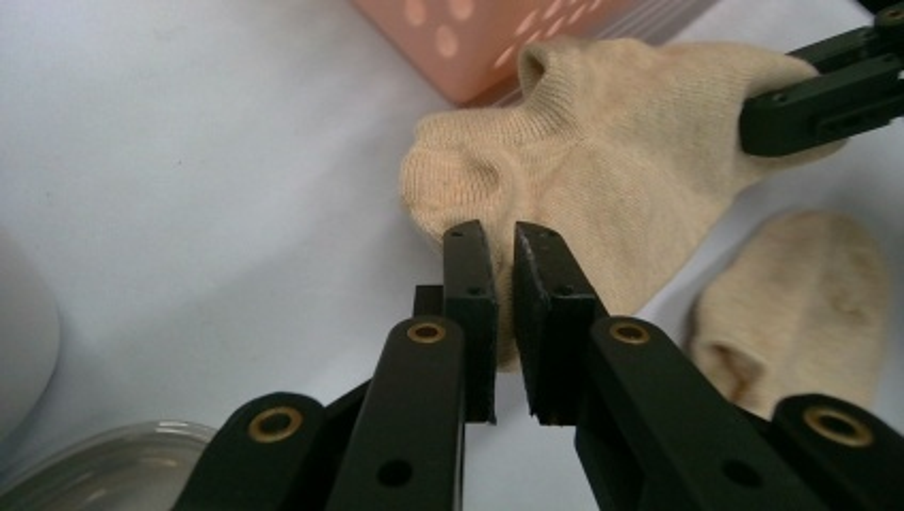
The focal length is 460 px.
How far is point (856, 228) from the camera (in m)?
0.20
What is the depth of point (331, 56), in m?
0.16
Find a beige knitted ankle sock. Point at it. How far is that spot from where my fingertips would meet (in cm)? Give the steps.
Where the fingertips would meet: at (494, 281), depth ≈ 11.2 cm
Beige knitted ankle sock: at (610, 162), depth ≈ 11.8 cm
Forward = object depth - fingertip depth = 11.8 - 11.2 = 0.6 cm
Right of the fingertips ≈ 3.1 cm
Down from the fingertips ≈ -3.0 cm
Distance = √(forward² + right² + down²) = √(0.6² + 3.1² + (-3.0)²) = 4.4 cm
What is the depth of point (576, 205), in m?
0.12
